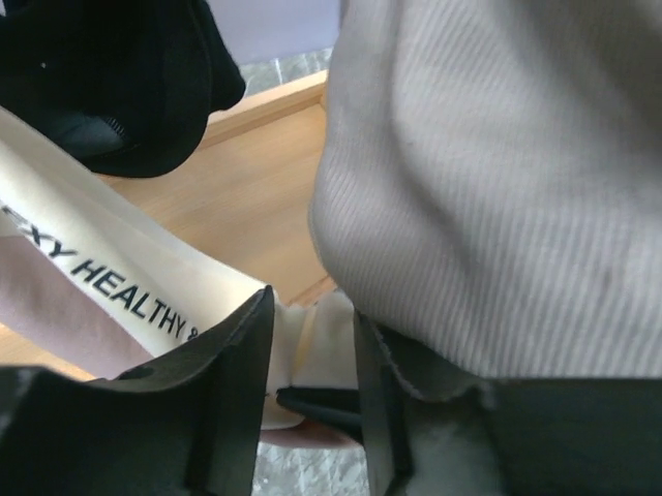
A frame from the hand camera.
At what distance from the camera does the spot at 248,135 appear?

19.6 inches

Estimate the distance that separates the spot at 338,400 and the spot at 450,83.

4.3 inches

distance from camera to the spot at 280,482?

15.5 inches

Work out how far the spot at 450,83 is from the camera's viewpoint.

2.9 inches

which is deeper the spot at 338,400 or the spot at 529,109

the spot at 338,400

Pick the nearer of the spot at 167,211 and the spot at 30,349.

the spot at 30,349

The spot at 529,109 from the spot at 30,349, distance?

16.7 inches

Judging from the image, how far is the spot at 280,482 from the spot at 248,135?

15.2 inches

